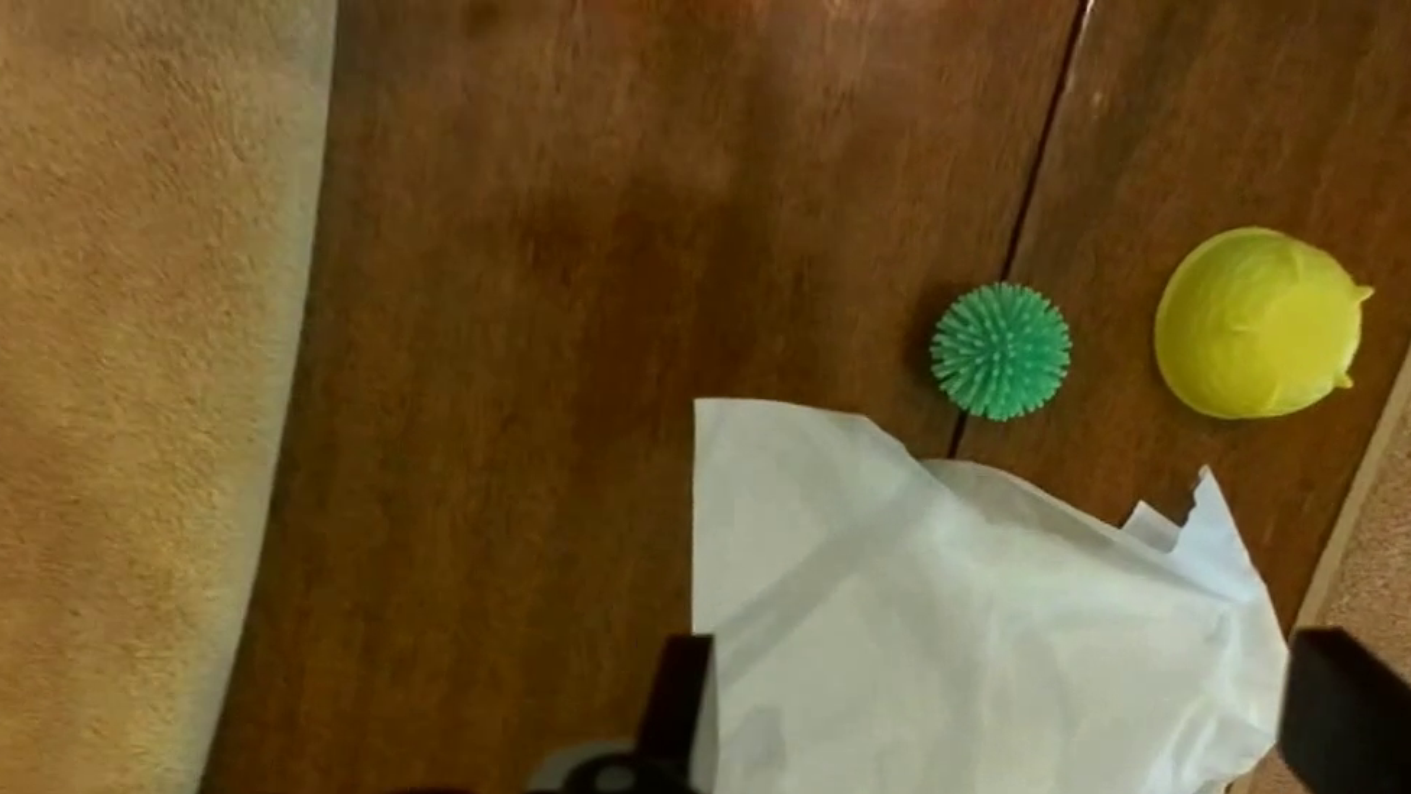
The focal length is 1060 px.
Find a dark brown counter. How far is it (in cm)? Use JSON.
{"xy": [496, 436], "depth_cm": 30.6}
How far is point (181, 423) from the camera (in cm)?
28.3
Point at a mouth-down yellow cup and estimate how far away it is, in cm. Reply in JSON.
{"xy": [1257, 329], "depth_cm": 30.4}
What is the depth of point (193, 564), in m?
0.293
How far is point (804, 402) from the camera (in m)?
0.320
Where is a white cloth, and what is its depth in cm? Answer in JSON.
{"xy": [973, 667], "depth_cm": 34.2}
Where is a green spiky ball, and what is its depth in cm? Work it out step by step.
Position in the image: (1001, 352)
Endpoints: (955, 406), (1045, 298)
Size in the image = sqrt((1045 - 955)^2 + (406 - 298)^2) = 141 px
Physical size ≈ 3.9 cm
Depth = focal length * physical size / size in the image = 1060 * 3.9 / 141 = 29.3 cm
